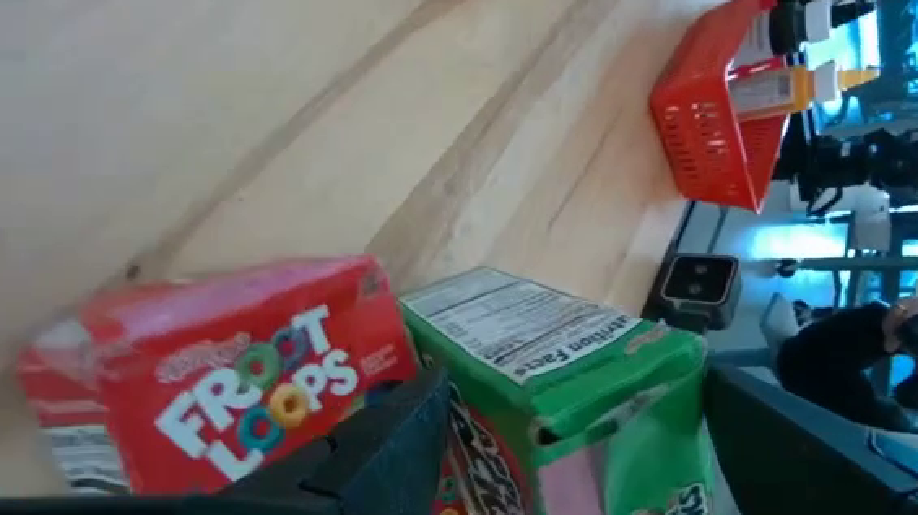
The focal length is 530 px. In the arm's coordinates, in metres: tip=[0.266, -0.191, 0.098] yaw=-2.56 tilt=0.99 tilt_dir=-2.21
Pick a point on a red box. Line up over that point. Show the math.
Red box: at (212, 392)
Where the gripper would land: (572, 383)
Gap right in the image: about -0.042 m
Gap up in the image: about -0.004 m
Image right, in the arm's axes = (cos(yaw), sin(yaw)) = (cos(-2.56), sin(-2.56)) = (-0.836, -0.549)
Image up, in the arm's axes = (-sin(yaw), cos(yaw)) = (0.549, -0.836)
Move = gap right * image right + gap up * image up = -0.042 * (-0.836, -0.549) + (-0.004) * (0.549, -0.836) = (0.033, 0.026) m
New position = tip + move = (0.266, -0.191) + (0.033, 0.026) = (0.299, -0.165) m
Length of the move = sqrt(0.033^2 + 0.026^2) = 0.042 m
Lined up before the move (within 0.02 m)? 0.042 >= 0.02, so no
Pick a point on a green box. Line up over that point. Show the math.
Green box: at (567, 398)
Where the gripper would land: (572, 383)
Gap right in the image: about -0.013 m
Gap up in the image: about 0.000 m
Image right, in the arm's axes = (cos(yaw), sin(yaw)) = (cos(-2.56), sin(-2.56)) = (-0.836, -0.549)
Image up, in the arm's axes = (-sin(yaw), cos(yaw)) = (0.549, -0.836)
Move = gap right * image right + gap up * image up = -0.013 * (-0.836, -0.549) + 0.000 * (0.549, -0.836) = (0.011, 0.007) m
New position = tip + move = (0.266, -0.191) + (0.011, 0.007) = (0.277, -0.184) m
Length of the move = sqrt(0.011^2 + 0.007^2) = 0.013 m
Lined up before the move (within 0.02 m)? 0.013 < 0.02, so yes
